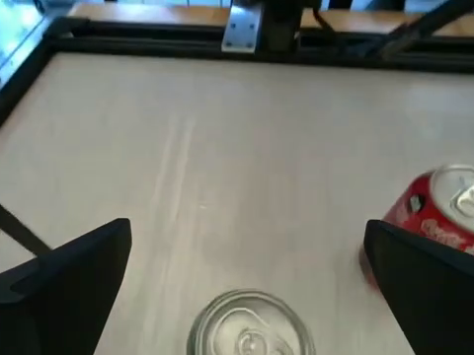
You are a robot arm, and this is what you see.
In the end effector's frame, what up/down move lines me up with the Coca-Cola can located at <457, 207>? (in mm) 23 millimeters down
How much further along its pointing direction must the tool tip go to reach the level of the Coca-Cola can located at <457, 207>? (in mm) roughly 74 millimeters
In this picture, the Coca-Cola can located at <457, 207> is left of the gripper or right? right
